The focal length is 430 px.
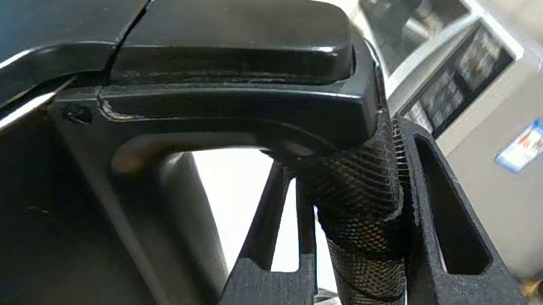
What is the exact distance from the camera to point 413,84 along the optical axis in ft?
1.713

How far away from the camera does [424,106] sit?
0.492 metres

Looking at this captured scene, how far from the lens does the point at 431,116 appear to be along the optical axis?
18.83 inches

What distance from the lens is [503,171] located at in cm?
48.8

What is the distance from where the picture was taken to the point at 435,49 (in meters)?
0.507

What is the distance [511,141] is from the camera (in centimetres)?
46.0

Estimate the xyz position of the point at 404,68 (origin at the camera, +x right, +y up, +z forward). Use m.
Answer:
(0.172, 0.108, 0.546)

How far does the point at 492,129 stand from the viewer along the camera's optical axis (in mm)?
448

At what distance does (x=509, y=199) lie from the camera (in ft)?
1.709

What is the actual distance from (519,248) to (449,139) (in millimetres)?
264

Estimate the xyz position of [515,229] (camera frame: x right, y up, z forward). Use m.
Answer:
(0.335, -0.107, 0.562)

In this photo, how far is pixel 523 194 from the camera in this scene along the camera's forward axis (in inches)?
20.35

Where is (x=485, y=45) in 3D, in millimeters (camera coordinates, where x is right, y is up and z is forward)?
(229, 114, 441)
